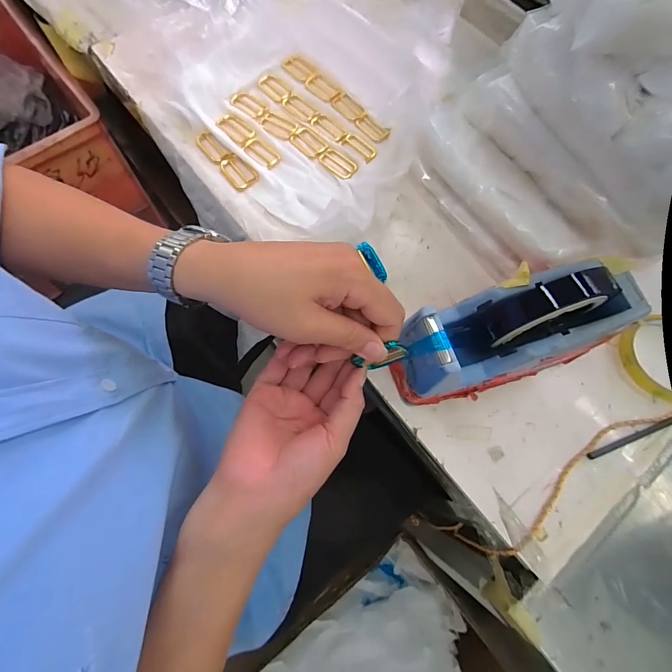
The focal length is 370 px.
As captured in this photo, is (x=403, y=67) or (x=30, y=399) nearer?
(x=30, y=399)

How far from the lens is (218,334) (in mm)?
473

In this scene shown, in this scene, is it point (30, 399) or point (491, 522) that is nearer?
point (30, 399)

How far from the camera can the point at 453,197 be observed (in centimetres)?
40.5

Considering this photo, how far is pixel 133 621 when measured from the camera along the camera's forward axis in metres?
0.208

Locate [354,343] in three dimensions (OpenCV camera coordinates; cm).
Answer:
(1.3, 0.5, 27.3)

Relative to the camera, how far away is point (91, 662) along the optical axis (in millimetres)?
180

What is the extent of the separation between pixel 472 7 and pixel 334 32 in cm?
21.9

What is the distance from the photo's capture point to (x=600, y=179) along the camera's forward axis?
306mm

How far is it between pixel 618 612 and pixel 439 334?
27.2 centimetres

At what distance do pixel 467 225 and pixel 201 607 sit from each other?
0.409 m

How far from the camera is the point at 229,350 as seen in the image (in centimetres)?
47.4

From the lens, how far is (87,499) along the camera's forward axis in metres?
0.210

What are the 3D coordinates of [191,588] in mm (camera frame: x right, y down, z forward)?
(-93, 162, 243)

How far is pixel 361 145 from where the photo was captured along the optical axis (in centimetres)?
45.4

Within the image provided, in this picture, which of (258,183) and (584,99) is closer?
(584,99)

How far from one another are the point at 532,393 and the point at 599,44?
0.277 meters

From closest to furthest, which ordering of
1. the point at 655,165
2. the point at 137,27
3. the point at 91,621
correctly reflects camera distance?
the point at 91,621, the point at 655,165, the point at 137,27

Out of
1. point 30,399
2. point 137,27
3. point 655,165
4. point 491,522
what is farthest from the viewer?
point 137,27

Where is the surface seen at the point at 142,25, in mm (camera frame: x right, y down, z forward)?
(-260, -417, 483)

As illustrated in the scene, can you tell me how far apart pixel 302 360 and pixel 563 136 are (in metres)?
0.290

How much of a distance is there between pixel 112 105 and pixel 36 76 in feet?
1.473

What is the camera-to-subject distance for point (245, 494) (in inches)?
9.76
